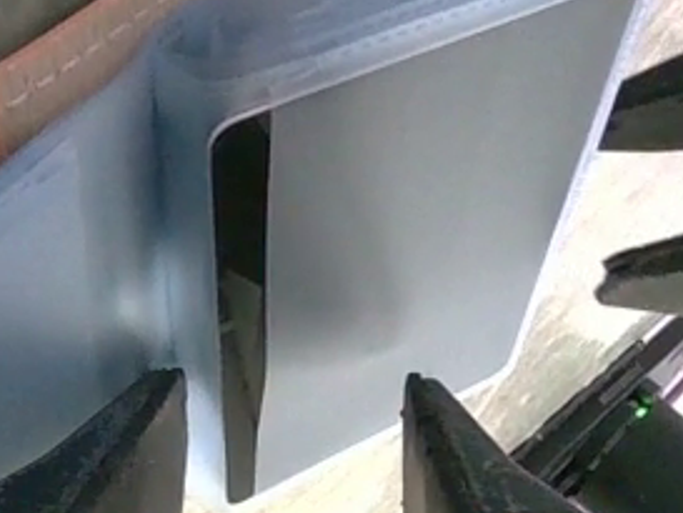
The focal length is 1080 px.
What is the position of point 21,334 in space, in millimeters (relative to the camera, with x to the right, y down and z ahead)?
(-33, 8, 112)

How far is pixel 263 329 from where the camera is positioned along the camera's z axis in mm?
135

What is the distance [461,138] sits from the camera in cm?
12.7

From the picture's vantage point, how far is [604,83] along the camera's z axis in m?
0.135

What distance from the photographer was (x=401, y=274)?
142mm

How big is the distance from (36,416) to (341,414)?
5.3 centimetres

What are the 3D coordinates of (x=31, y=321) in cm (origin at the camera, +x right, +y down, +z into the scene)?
(-3.2, 0.7, 11.2)

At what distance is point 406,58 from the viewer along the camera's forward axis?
0.112 m

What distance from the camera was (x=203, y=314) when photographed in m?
0.130

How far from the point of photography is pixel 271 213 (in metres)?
0.120

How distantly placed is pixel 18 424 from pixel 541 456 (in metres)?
0.349

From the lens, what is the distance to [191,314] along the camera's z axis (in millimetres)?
131

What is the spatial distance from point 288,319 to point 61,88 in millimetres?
47

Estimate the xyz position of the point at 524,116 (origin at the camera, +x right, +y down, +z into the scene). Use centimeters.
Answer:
(2.2, -1.7, 13.1)

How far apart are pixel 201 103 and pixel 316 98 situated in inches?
0.48

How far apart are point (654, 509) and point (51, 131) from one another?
1.362ft

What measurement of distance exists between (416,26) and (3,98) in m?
0.041

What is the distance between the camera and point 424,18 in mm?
110
